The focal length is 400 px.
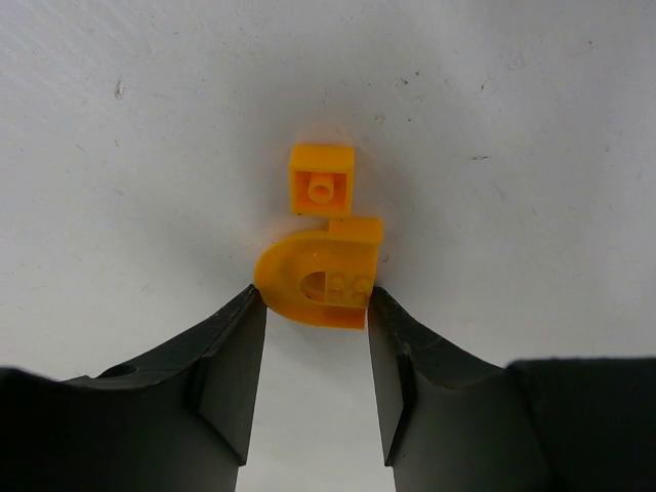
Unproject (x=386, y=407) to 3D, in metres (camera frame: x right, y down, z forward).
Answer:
(0.014, 0.039, 0.099)

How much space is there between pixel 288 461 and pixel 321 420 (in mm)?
86

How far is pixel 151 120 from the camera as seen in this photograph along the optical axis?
101 mm

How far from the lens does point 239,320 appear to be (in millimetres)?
109

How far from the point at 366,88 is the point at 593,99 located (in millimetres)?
53

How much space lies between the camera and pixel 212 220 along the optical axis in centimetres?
12.5

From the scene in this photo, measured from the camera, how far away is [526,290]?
0.465 ft

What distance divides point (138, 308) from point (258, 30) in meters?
0.121

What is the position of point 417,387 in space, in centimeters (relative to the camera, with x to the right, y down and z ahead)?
(1.4, 2.3, 6.7)

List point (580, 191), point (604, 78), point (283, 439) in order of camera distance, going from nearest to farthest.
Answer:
1. point (604, 78)
2. point (580, 191)
3. point (283, 439)

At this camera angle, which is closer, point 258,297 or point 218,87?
point 218,87

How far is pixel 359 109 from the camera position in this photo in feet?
0.316

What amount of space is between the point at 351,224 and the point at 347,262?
12 mm

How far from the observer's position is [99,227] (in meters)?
0.129

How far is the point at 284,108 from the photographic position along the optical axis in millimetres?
97

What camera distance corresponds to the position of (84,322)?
0.559 ft

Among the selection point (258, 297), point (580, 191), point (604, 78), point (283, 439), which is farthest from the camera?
point (283, 439)

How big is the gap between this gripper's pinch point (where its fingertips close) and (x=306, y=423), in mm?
126

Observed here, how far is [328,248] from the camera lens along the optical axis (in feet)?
0.403

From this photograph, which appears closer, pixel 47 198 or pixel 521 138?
pixel 521 138

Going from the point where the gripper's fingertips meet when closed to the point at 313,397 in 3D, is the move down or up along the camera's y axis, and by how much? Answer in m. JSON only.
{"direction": "down", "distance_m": 0.061}

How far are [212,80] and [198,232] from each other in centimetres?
5.1

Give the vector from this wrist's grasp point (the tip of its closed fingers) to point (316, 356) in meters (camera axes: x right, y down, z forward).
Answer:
(-0.001, 0.031, 0.032)

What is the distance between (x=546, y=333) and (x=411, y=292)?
0.063m

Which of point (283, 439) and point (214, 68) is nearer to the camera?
point (214, 68)

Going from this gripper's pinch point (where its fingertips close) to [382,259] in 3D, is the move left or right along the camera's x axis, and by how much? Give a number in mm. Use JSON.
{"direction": "right", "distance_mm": 23}

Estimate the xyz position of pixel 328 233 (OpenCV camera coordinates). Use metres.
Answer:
(-0.001, -0.006, 0.119)
